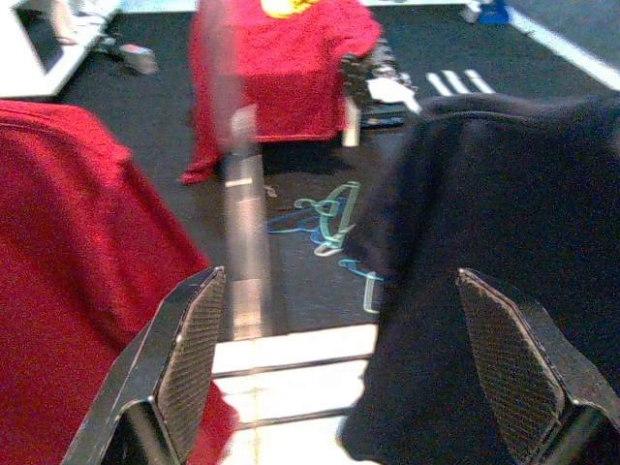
In the depth comparison of point (484, 308) and point (350, 234), the closer one is point (484, 308).
In camera coordinates, point (134, 400) has a depth of 7 cm.
The camera is separated from point (342, 73) by 113 cm.
From the viewpoint of this photo, point (548, 363) is 7 cm away.
From the lens, point (189, 390) is about 8 cm away.
The camera's distance to point (541, 359) comes out to 7 cm.
